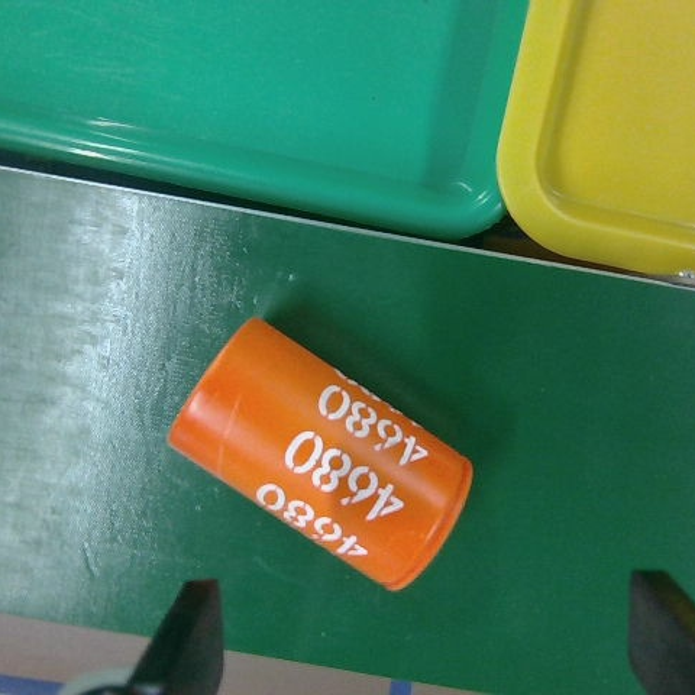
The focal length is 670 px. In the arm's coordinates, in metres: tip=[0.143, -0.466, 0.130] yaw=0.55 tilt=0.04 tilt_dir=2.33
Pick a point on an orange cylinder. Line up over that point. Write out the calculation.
Orange cylinder: pixel (272, 420)
Where the gripper would land: (414, 548)
Error right in the picture: about -0.037 m
Error up in the picture: about 0.037 m
Picture right, in the arm's axes = (cos(yaw), sin(yaw)) = (cos(0.55), sin(0.55)) = (0.853, 0.523)
Picture up, in the arm's axes = (-sin(yaw), cos(yaw)) = (-0.523, 0.853)
Move = error right * picture right + error up * picture up = -0.037 * (0.853, 0.523) + 0.037 * (-0.523, 0.853) = (-0.051, 0.012) m
Goal = tip + move = (0.143, -0.466) + (-0.051, 0.012) = (0.092, -0.454) m
Distance to move = sqrt((-0.051)^2 + 0.012^2) = 0.052 m
Lined up before the move (within 0.02 m)? 0.052 >= 0.02, so no
